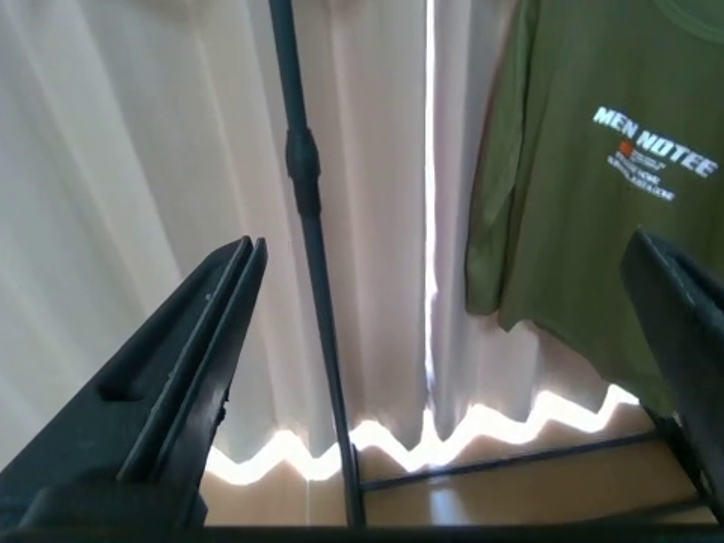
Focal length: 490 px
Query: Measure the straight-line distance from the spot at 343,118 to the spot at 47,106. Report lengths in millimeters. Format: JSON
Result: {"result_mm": 355}
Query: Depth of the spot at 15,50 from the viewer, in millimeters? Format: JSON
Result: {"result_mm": 571}
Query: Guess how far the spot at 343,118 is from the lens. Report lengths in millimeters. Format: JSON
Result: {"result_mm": 672}
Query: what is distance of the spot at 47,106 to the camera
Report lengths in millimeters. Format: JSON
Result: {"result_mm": 614}
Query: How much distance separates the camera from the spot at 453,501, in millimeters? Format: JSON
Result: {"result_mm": 1031}
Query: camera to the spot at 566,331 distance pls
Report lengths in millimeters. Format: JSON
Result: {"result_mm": 800}
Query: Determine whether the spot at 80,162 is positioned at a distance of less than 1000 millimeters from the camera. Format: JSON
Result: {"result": true}
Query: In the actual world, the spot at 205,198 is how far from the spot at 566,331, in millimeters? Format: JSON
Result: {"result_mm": 610}
